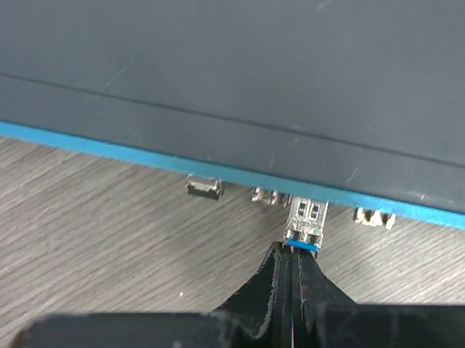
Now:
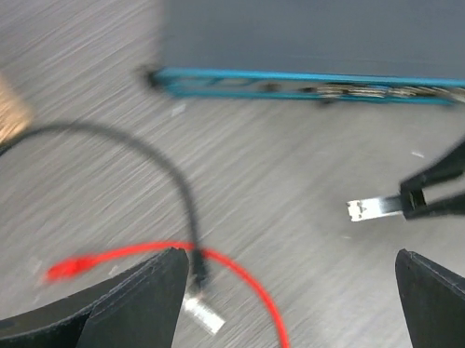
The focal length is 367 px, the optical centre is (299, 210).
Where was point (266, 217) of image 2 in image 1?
out of view
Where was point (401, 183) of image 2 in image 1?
moved
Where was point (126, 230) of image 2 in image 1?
out of view
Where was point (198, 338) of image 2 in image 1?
out of view
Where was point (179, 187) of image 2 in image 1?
out of view
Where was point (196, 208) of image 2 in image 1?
out of view
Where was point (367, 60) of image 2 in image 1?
[295, 131]
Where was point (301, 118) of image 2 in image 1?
[154, 207]
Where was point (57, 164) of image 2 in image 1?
out of view
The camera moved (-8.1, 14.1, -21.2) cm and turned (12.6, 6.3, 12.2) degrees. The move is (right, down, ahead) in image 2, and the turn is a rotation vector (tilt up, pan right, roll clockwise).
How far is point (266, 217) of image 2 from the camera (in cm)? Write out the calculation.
Match in image 1: out of view, so can't triangulate
Estimated depth ≈ 33.9 cm
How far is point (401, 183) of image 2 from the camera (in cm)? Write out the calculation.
Match in image 1: it moved, so can't triangulate
Estimated depth ≈ 25.3 cm
